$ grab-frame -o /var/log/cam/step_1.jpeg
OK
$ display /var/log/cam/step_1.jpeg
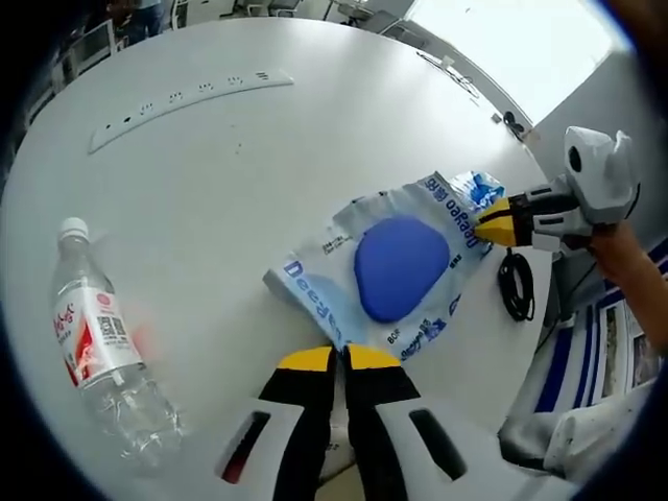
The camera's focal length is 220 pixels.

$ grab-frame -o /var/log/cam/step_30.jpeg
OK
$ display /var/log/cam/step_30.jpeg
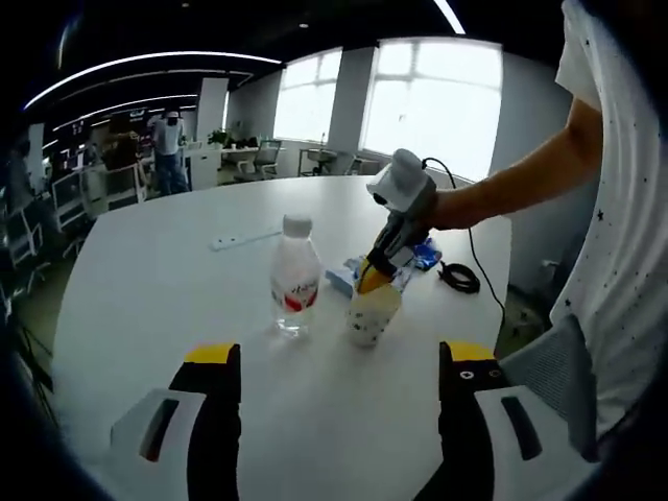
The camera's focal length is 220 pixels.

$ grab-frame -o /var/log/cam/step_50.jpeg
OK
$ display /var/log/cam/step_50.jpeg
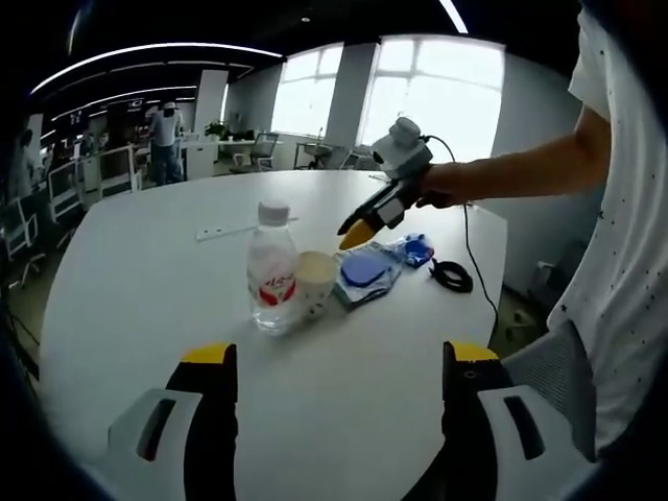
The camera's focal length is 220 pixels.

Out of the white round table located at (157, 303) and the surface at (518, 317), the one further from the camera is the surface at (518, 317).
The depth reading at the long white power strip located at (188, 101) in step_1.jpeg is 0.170 m.
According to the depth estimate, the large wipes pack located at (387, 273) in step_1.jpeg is 0.153 m from the camera.
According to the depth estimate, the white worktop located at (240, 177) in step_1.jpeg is 0.163 m from the camera.
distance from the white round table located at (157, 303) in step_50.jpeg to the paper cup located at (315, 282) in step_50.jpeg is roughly 0.266 m
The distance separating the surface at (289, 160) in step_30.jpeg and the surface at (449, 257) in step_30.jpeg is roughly 3.560 m.
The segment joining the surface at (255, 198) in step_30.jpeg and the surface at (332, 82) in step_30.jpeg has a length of 3.185 m.
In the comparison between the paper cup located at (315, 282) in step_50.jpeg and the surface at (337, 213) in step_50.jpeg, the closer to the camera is the paper cup located at (315, 282) in step_50.jpeg.
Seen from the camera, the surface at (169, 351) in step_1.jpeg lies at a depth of 0.099 m.
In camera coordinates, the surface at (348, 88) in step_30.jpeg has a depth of 2.573 m.
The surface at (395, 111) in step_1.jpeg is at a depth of 0.299 m.
